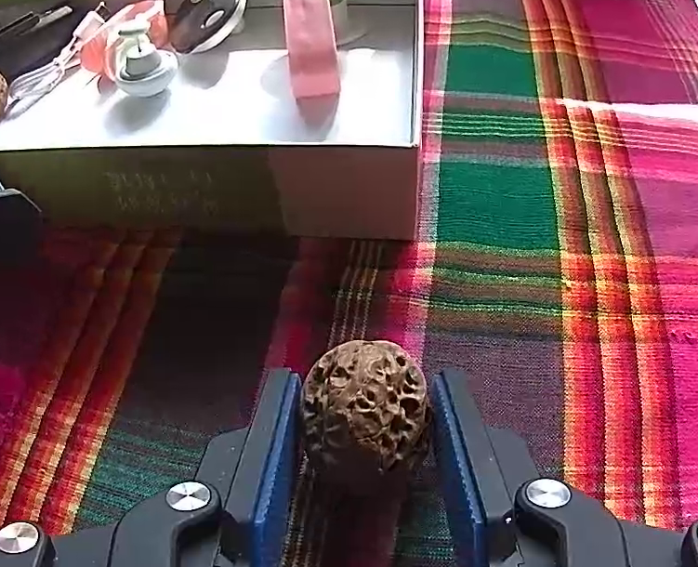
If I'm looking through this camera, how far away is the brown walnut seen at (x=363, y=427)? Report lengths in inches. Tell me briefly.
I'd estimate 4.2 inches.
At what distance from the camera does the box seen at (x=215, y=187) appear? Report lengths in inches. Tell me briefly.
I'd say 6.0 inches.
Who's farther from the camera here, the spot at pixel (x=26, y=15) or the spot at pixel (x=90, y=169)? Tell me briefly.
The farther one is the spot at pixel (x=26, y=15).
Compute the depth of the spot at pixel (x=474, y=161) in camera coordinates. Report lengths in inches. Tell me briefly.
I'd estimate 7.2 inches.
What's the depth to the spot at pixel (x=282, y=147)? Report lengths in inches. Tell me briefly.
5.5 inches.
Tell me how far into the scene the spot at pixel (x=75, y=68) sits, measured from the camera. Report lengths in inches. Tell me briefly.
9.3 inches from the camera.
